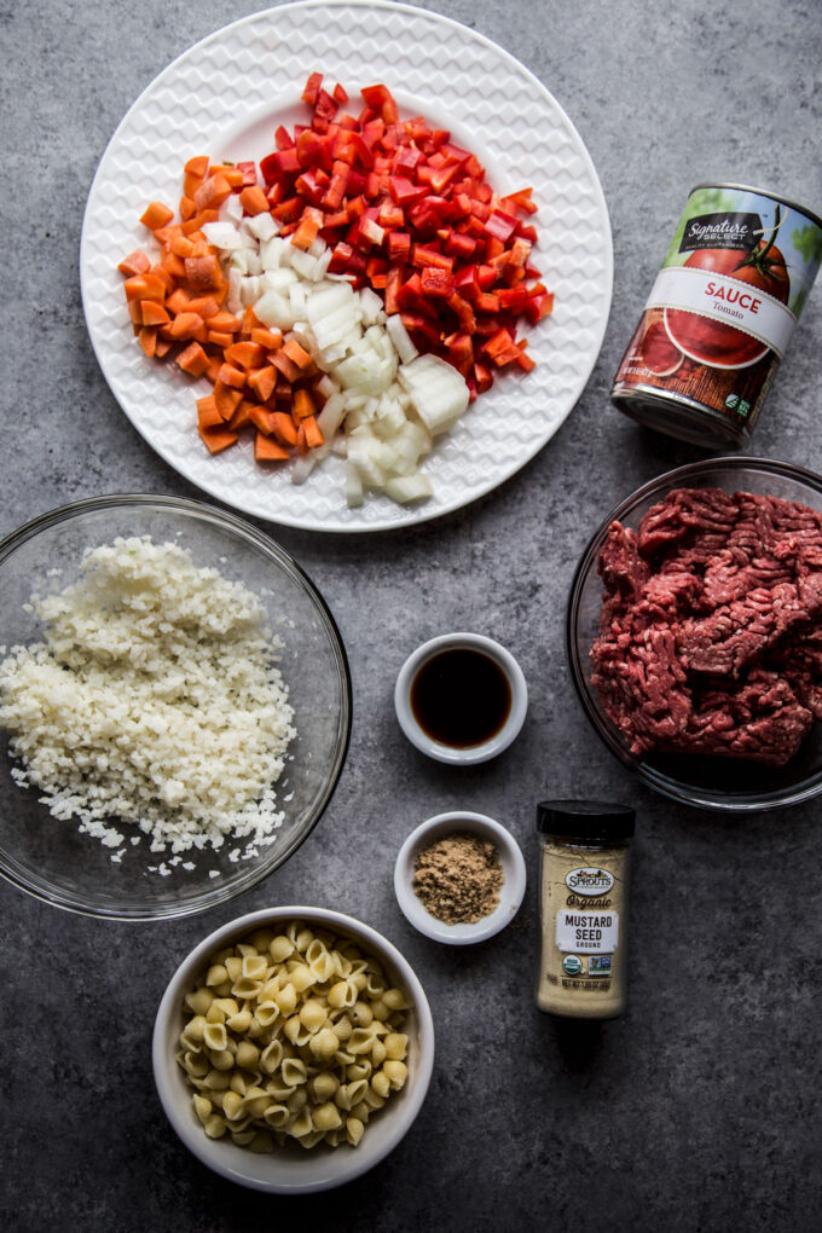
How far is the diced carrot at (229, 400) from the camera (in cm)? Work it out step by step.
Edges: (239, 390), (223, 419)
True size ≈ 1.6 cm
Size in pixels = √((239 − 223)² + (419 − 390)²) = 33 px
Focal length ≈ 1250 px
Distance from the camera = focal length × true size / size in pixels = 1250 × 1.6 / 33 = 60.6 cm
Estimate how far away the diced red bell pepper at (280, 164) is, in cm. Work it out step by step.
Edges: (261, 172), (300, 163)
True size ≈ 2.0 cm
Size in pixels = √((300 − 261)² + (172 − 163)²) = 40 px
Distance from the camera = focal length × true size / size in pixels = 1250 × 2.0 / 40 = 62.5 cm
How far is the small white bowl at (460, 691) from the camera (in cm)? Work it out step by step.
Edges: (393, 699), (528, 699)
True size ≈ 6.7 cm
Size in pixels = 528 − 393 = 135 px
Distance from the camera = focal length × true size / size in pixels = 1250 × 6.7 / 135 = 62.0 cm
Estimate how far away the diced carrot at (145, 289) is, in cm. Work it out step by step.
Edges: (124, 287), (166, 287)
True size ≈ 2.1 cm
Size in pixels = 166 − 124 = 42 px
Distance from the camera = focal length × true size / size in pixels = 1250 × 2.1 / 42 = 62.5 cm
